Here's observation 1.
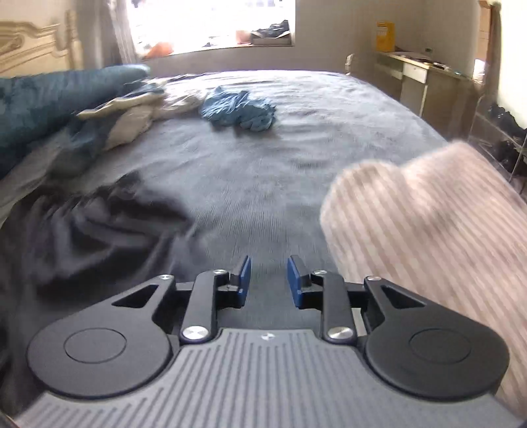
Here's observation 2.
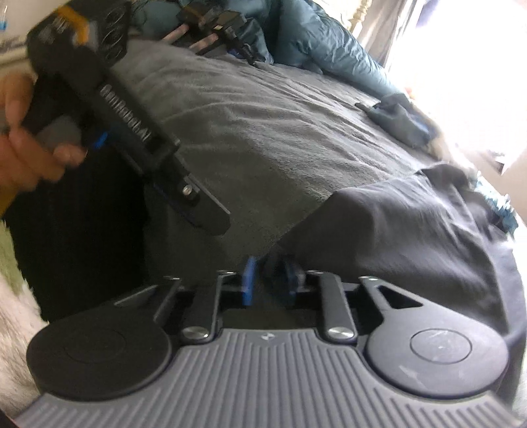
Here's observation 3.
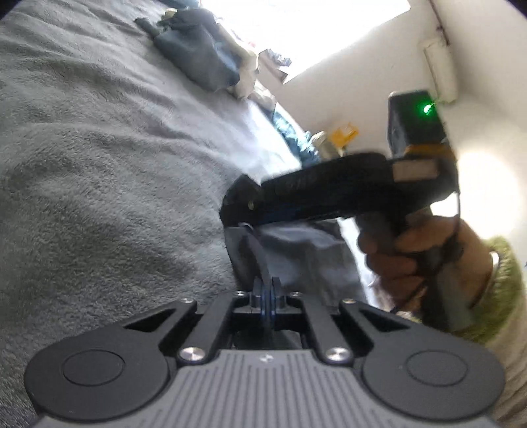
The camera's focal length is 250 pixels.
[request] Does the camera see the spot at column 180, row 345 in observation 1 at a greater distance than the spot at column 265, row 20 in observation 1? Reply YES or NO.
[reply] NO
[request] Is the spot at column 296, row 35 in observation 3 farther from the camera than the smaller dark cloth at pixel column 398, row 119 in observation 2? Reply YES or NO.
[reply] YES
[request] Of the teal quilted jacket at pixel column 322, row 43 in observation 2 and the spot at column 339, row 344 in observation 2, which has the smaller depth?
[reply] The spot at column 339, row 344 in observation 2
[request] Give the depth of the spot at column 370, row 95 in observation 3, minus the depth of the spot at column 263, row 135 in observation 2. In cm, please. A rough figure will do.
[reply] 180 centimetres
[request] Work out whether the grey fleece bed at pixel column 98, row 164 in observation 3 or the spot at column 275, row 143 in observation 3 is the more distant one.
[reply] The spot at column 275, row 143 in observation 3
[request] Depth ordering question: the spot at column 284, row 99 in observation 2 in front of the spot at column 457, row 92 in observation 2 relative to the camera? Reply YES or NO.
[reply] YES
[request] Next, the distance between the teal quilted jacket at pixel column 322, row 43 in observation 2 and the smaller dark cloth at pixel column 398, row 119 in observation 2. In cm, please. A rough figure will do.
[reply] 50 centimetres
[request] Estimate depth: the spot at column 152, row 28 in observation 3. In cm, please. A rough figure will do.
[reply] 34 centimetres
